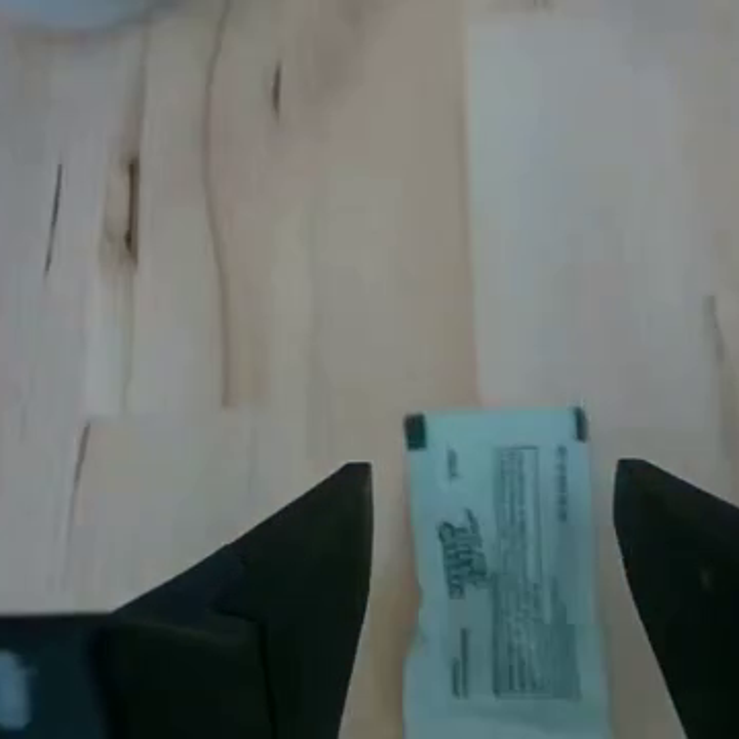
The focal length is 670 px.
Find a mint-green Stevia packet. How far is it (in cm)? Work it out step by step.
Location: (495, 551)
Edge pixels: (417, 572), (594, 572)
Apparent size = 594 − 417 = 177 px
Actual size ≈ 3.1 cm
Depth = focal length × actual size ÷ apparent size = 670 × 3.1 ÷ 177 = 11.7 cm
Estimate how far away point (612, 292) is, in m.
0.126
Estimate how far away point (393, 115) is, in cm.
14.5
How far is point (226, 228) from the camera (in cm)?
14.6
